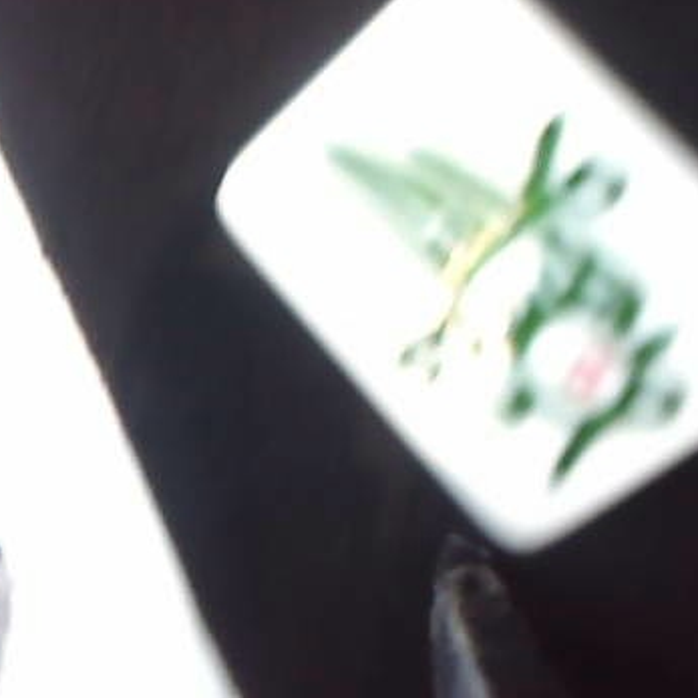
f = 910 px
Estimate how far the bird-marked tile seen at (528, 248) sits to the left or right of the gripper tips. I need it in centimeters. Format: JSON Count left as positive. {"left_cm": -2.6}
